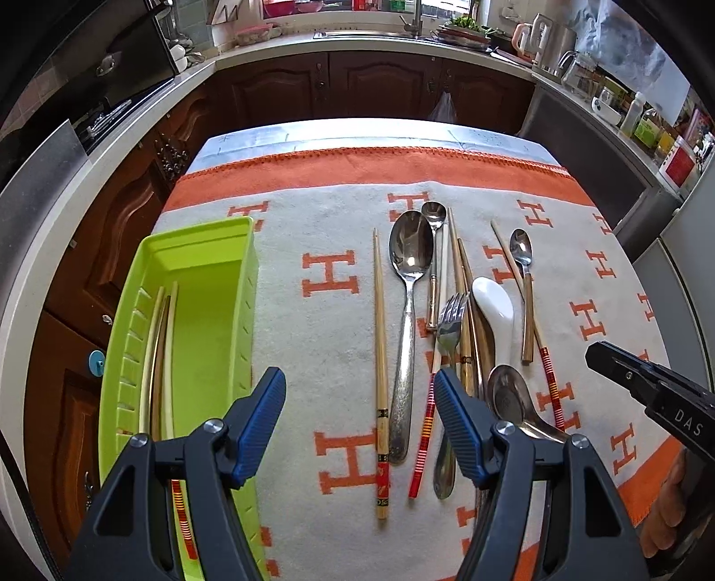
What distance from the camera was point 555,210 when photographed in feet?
0.97

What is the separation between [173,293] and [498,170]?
431mm

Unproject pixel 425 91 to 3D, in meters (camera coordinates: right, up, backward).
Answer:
(0.233, 0.707, -0.695)

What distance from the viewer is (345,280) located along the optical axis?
8.96 inches

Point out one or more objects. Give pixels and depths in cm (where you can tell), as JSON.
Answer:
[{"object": "slim spoon", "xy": [432, 214]}, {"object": "cloth", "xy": [312, 233], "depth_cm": 25.3}, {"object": "lone chopstick", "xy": [380, 357], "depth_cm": 19.3}, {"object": "green tray", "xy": [209, 286], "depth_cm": 22.1}, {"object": "big steel spoon", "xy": [409, 286], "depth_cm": 22.2}, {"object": "white soup spoon", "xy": [494, 308], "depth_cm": 19.9}]

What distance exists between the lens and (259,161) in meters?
0.32

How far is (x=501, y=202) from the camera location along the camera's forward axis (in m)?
0.29

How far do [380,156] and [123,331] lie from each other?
0.35 m

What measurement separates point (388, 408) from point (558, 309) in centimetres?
19.4

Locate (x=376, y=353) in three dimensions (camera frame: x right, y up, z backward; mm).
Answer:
(15, -36, -196)

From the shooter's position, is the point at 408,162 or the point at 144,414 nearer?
the point at 144,414

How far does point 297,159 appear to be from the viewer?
0.32 meters

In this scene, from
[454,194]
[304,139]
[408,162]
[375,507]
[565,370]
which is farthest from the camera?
[304,139]

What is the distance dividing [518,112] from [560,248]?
89.5 cm

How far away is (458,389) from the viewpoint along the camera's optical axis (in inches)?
3.78

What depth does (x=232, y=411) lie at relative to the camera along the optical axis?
8.3cm

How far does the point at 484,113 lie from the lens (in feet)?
2.48

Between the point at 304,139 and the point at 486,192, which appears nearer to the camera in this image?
the point at 486,192
